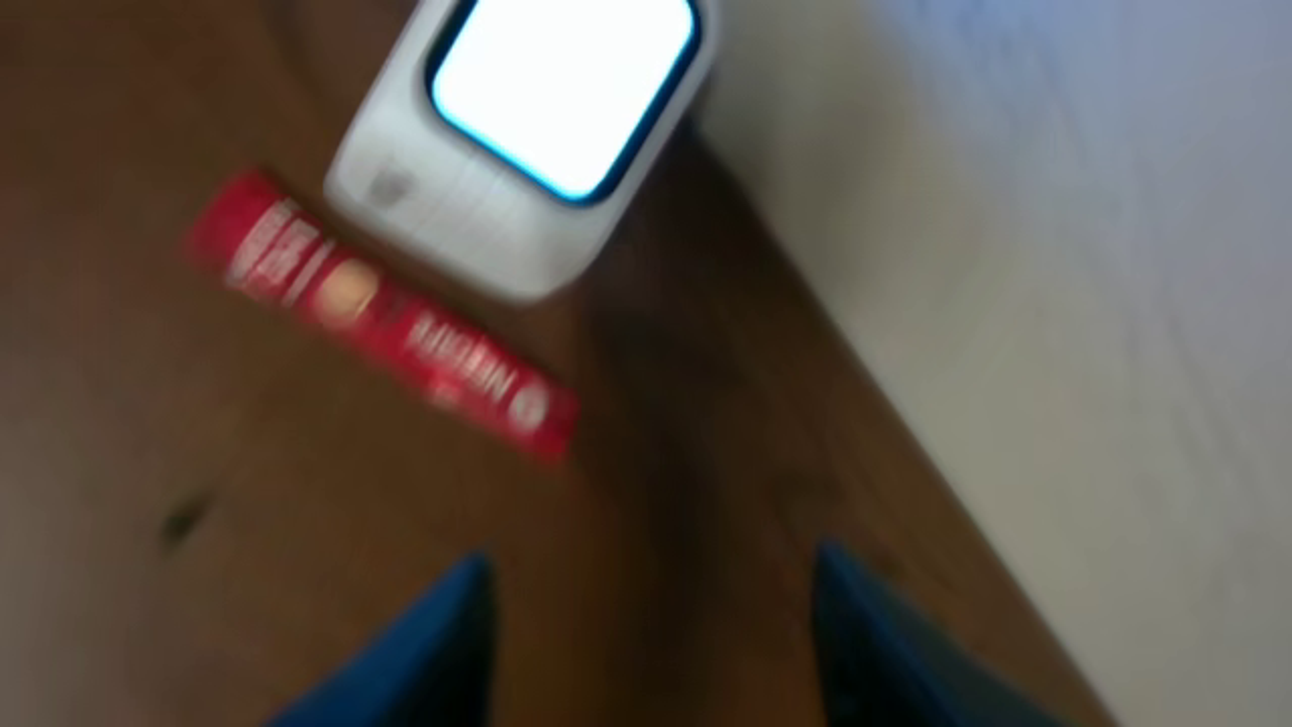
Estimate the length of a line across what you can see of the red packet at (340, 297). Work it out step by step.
Actual span: about 16.1 cm
Edges: (212, 206), (561, 453)
Span in the image = sqrt((561 - 212)^2 + (453 - 206)^2) = 428 px
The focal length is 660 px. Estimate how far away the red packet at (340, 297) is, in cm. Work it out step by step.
Distance = focal length * actual span / span in the image = 660 * 16.1 / 428 = 24.8 cm
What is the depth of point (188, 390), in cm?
22.1
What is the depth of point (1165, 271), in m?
0.224
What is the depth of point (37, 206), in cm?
20.1
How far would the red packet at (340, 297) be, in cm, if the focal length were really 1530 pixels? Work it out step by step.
Distance = focal length * actual span / span in the image = 1530 * 16.1 / 428 = 57.6 cm
